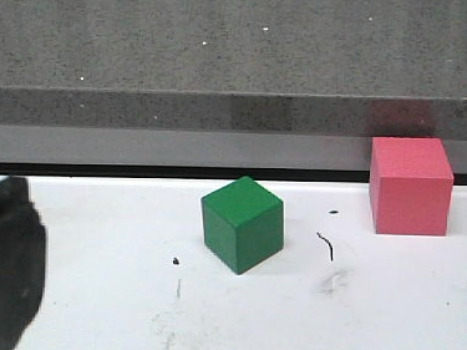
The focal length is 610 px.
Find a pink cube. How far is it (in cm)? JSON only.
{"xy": [412, 172], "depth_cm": 49.8}
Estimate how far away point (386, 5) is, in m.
0.742
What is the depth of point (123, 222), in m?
0.538
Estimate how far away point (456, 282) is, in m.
0.475
